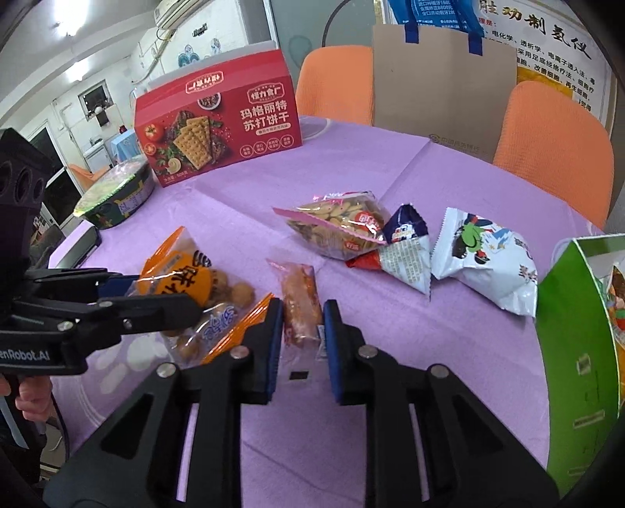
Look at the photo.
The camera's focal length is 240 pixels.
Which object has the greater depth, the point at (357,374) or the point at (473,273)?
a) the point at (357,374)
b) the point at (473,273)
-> b) the point at (473,273)
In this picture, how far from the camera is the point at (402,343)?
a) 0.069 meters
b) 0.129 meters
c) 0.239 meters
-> b) 0.129 meters
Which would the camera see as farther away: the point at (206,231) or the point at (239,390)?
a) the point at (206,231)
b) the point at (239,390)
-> a) the point at (206,231)
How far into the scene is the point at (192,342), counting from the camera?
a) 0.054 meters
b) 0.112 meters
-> b) 0.112 meters
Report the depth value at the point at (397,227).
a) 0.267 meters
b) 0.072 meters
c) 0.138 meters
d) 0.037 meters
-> c) 0.138 meters
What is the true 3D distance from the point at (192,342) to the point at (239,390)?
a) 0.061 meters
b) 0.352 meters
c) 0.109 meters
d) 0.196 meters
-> a) 0.061 meters
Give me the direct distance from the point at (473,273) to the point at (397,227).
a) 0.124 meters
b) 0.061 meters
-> b) 0.061 meters
